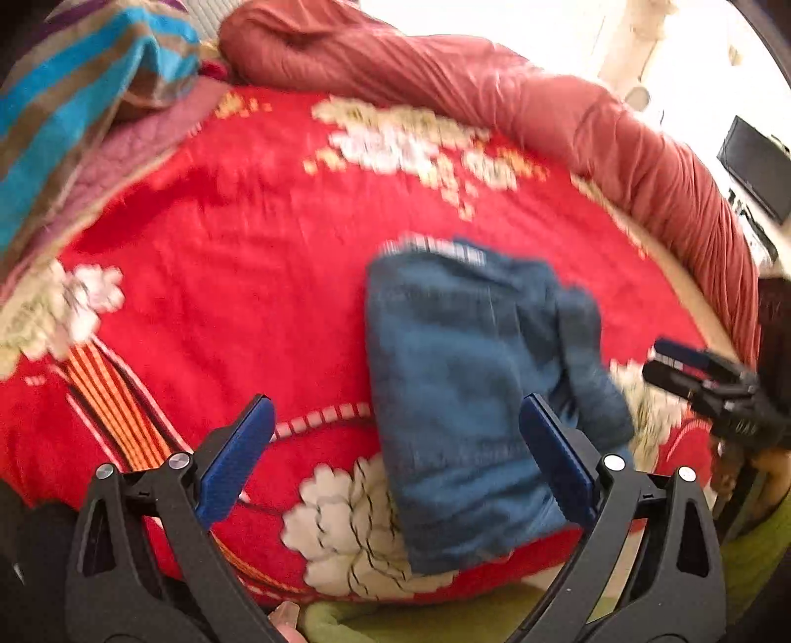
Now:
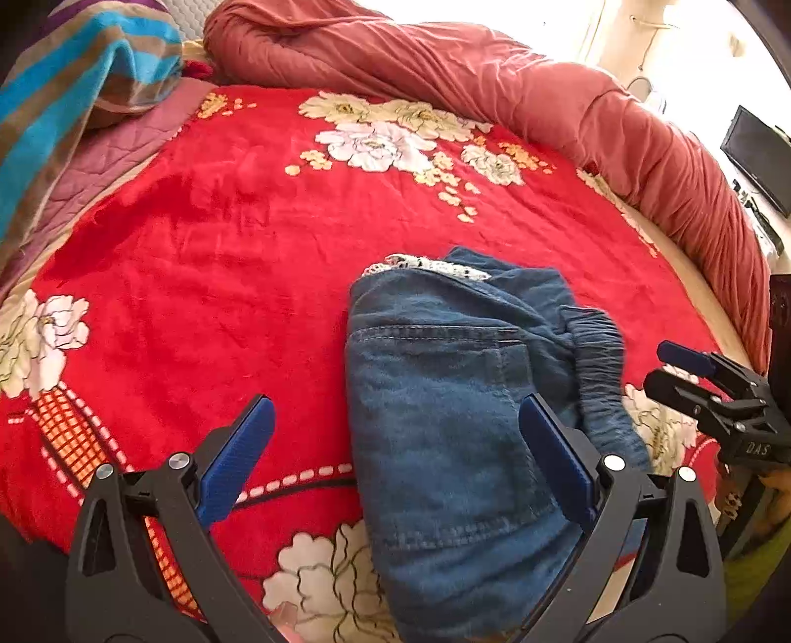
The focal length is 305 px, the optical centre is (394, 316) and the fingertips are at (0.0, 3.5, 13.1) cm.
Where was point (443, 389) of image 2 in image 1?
[449, 347]
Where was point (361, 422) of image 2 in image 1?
[380, 368]
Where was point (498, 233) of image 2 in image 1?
[495, 229]
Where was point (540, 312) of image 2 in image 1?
[532, 299]
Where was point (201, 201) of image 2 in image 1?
[227, 189]
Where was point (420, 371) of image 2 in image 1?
[430, 334]
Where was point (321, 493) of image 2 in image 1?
[342, 430]
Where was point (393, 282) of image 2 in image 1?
[404, 268]
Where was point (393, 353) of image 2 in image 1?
[405, 322]
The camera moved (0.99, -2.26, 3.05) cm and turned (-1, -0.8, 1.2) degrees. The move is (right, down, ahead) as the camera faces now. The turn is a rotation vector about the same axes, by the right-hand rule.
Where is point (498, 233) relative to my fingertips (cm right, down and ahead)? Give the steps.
In image 1: (495, 229)
Lens distortion: too large to triangulate
Depth by eye ~ 28.2 cm
Right of the camera ~ 10.3 cm
Down from the camera ~ -8.2 cm
From the fingertips = (right, down, depth) - fingertips = (10.3, -8.2, 28.2) - (0.0, 3.5, 13.1) = (10.3, -11.7, 15.1) cm
Between the fingers? no
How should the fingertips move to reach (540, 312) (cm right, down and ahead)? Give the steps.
In image 1: (532, 299)
Lens distortion: too large to triangulate
Depth by eye ~ 20.7 cm
Right of the camera ~ 10.7 cm
Down from the camera ~ -0.3 cm
From the fingertips = (right, down, depth) - fingertips = (10.7, -0.3, 20.7) - (0.0, 3.5, 13.1) = (10.7, -3.8, 7.6) cm
Between the fingers? no
